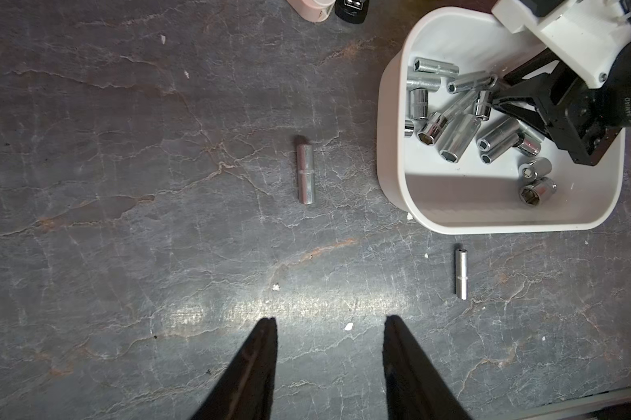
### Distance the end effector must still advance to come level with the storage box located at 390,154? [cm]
Projected onto the approach axis, the distance from the fingertips to the storage box located at 390,154 comes to 13.5 cm.

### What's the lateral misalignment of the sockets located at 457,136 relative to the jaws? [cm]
Lining my fingers up with the sockets located at 457,136 takes a sideways move of 12.7 cm to the right.

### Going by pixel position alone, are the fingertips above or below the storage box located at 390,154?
In the frame, the fingertips are below the storage box located at 390,154.

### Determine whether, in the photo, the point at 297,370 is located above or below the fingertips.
In the photo, the point at 297,370 is below the fingertips.

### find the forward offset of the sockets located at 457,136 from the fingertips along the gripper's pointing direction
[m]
Along the tool axis, the sockets located at 457,136 sits beyond the tool tip by 0.195 m.

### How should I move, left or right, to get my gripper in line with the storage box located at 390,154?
In this image, the storage box located at 390,154 sits on the gripper's right.

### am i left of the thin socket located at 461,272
Yep

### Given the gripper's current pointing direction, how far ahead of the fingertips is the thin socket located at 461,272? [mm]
To be level with the thin socket located at 461,272, the gripper must still advance 148 mm.

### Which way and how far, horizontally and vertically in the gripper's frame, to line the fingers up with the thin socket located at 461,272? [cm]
To center the thin socket located at 461,272 on the tool axis, the gripper moves 13.8 cm to the right and 12.4 cm down.

